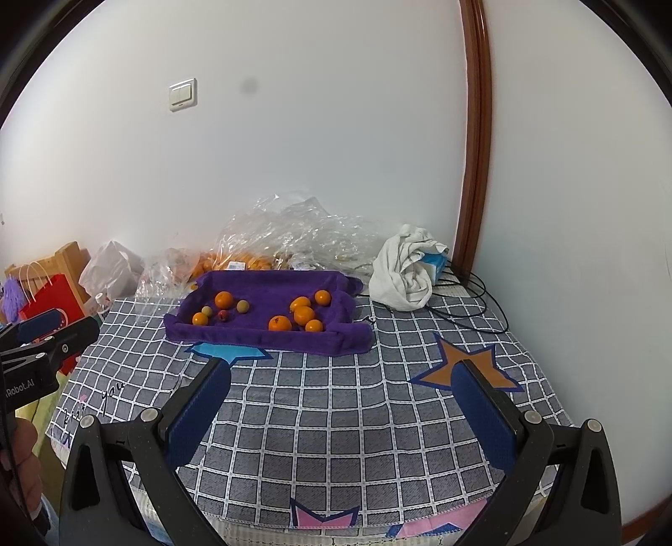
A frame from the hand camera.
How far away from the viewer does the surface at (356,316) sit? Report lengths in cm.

51.3

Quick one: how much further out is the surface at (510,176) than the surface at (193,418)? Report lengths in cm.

40.7

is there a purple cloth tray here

yes

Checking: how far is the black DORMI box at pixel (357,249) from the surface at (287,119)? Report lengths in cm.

not in view

